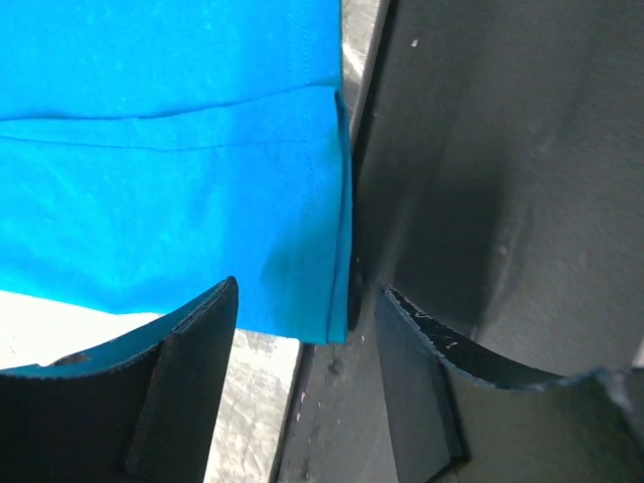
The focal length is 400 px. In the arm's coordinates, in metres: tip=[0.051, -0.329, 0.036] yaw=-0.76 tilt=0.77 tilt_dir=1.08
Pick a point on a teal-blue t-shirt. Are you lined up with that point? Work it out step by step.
Teal-blue t-shirt: at (181, 171)
Where the gripper would land if lowered straight down: (318, 279)
Offset right in the image ≈ -0.065 m
Offset up in the image ≈ 0.046 m
Image right, in the arm's axes = (cos(yaw), sin(yaw)) = (cos(-0.76), sin(-0.76)) = (0.725, -0.689)
Image up, in the arm's axes = (-sin(yaw), cos(yaw)) = (0.689, 0.725)
Move = offset right * image right + offset up * image up = -0.065 * (0.725, -0.689) + 0.046 * (0.689, 0.725) = (-0.015, 0.078) m
New position = tip + move = (0.051, -0.329) + (-0.015, 0.078) = (0.036, -0.251) m
Distance to move = sqrt((-0.015)^2 + 0.078^2) = 0.079 m
Lined up (within 0.02 m)? 0.079 >= 0.02, so no
